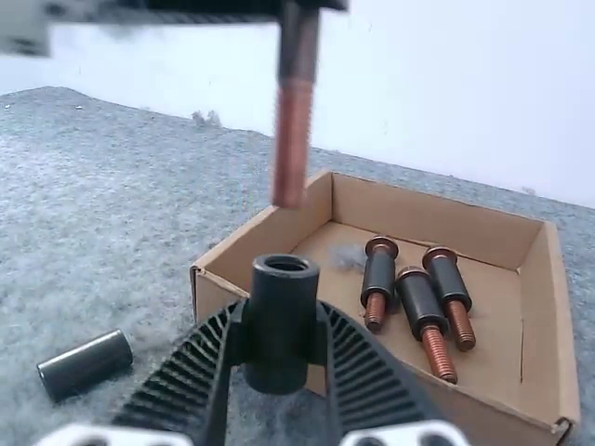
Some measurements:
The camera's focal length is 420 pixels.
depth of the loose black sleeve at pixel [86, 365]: 187 millimetres.
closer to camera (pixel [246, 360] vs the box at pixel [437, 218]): Pixel [246, 360].
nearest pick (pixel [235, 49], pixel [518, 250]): Pixel [518, 250].
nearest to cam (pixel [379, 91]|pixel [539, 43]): Pixel [539, 43].
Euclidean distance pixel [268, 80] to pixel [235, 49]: 51 millimetres.
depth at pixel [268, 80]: 472 millimetres.
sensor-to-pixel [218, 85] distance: 505 millimetres.
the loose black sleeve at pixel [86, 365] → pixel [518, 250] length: 250 millimetres.
